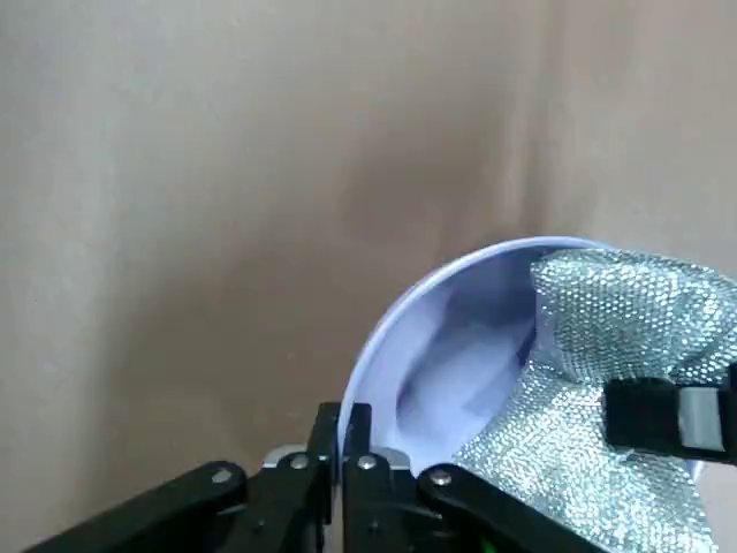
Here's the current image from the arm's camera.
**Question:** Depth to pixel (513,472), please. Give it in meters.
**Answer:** 0.170 meters

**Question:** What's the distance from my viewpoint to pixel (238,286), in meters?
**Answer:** 0.181 meters

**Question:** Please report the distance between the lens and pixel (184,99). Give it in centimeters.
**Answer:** 16.9 centimeters

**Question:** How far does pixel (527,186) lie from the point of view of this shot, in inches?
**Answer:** 7.7 inches

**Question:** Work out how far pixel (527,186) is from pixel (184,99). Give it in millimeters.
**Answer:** 145 millimeters

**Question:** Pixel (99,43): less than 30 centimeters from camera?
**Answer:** yes

